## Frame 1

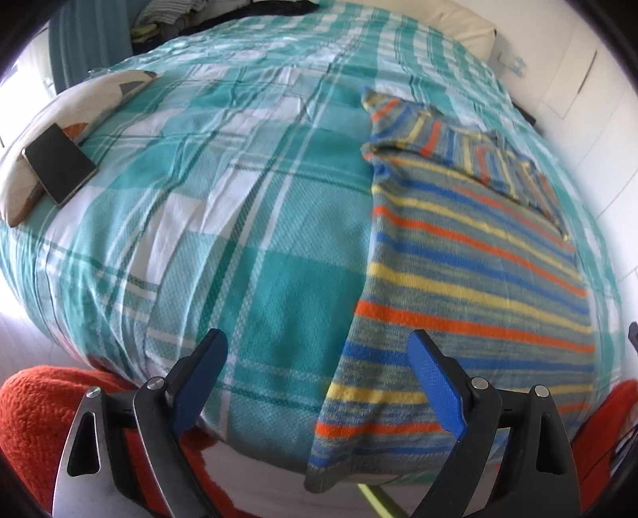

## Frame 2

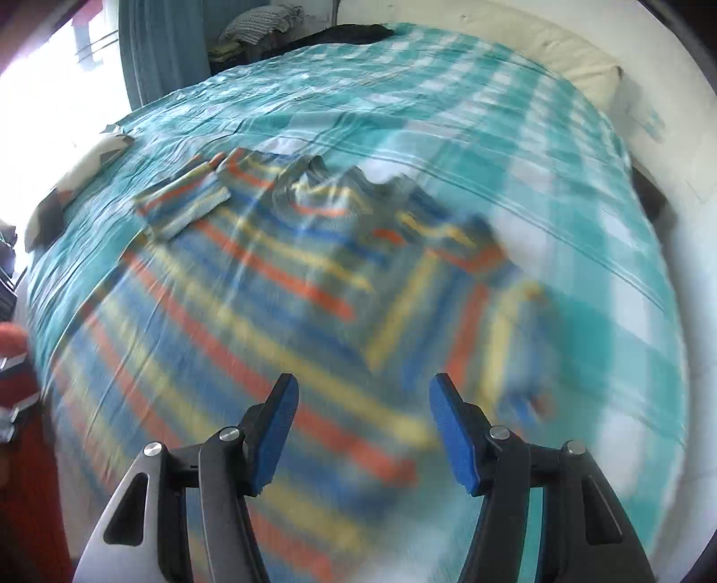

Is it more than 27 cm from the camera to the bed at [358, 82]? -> yes
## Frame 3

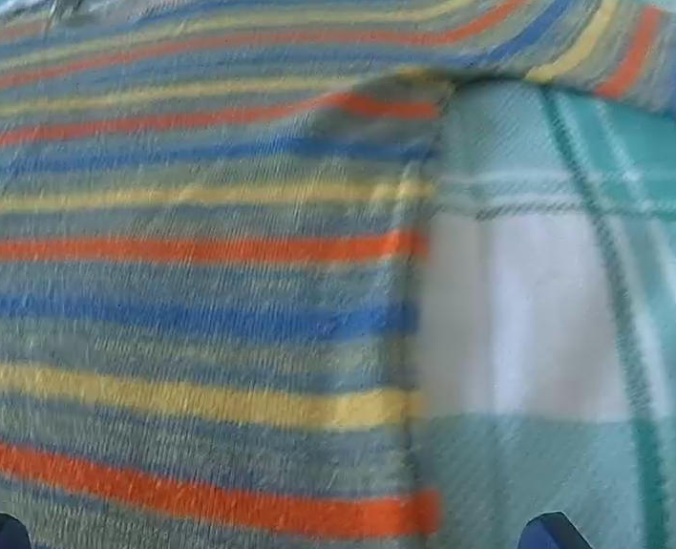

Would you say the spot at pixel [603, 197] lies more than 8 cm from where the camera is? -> yes
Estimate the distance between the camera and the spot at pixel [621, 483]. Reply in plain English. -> The picture puts the spot at pixel [621, 483] at a depth of 13.1 cm.
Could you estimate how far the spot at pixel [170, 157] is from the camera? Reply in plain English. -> In camera coordinates, the spot at pixel [170, 157] has a depth of 22.9 cm.
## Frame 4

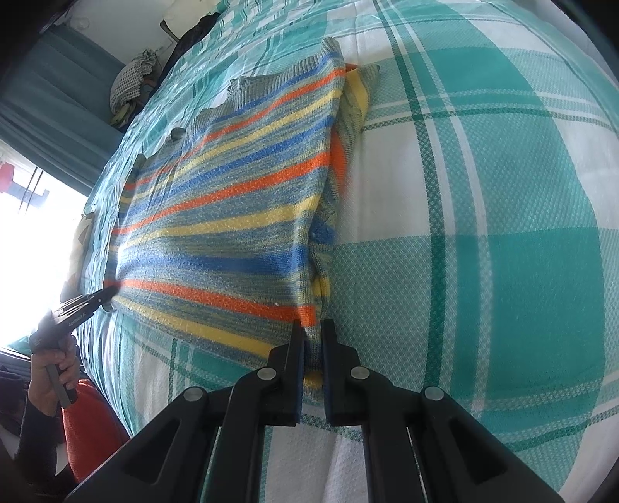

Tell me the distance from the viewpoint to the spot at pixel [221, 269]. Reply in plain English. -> From where the picture was taken, the spot at pixel [221, 269] is about 14.4 cm away.
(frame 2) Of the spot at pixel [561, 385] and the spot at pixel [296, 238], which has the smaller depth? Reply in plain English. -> Between the spot at pixel [296, 238] and the spot at pixel [561, 385], the nearer to the camera turns out to be the spot at pixel [561, 385].
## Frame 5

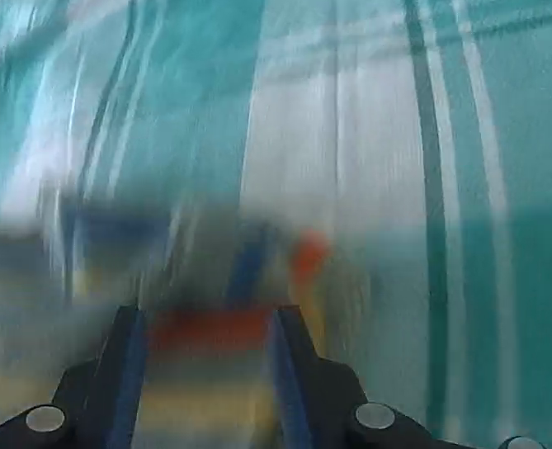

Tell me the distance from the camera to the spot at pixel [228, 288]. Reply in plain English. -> Measured from the camera, the spot at pixel [228, 288] is 18.3 cm away.
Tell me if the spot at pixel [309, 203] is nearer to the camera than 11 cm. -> no
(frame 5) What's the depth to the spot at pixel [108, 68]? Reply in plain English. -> From the lens, the spot at pixel [108, 68] is about 29.4 cm away.
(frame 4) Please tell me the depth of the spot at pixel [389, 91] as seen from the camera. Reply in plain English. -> The camera sees the spot at pixel [389, 91] at a depth of 12.8 cm.
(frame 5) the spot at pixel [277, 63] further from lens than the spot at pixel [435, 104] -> yes
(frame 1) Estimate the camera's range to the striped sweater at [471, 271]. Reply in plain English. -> Relative to the camera, the striped sweater at [471, 271] sits at a depth of 17.7 cm.
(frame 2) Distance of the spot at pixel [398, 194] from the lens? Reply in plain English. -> The depth of the spot at pixel [398, 194] is 26.2 cm.
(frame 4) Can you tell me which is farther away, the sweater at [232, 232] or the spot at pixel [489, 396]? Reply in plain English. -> Given the sweater at [232, 232] and the spot at pixel [489, 396], the farther one from the lens is the sweater at [232, 232].
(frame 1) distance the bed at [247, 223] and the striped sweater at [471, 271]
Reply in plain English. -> From the bed at [247, 223] to the striped sweater at [471, 271] it is 18.4 cm.
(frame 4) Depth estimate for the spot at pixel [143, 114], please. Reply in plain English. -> The spot at pixel [143, 114] is at a depth of 79.5 cm.
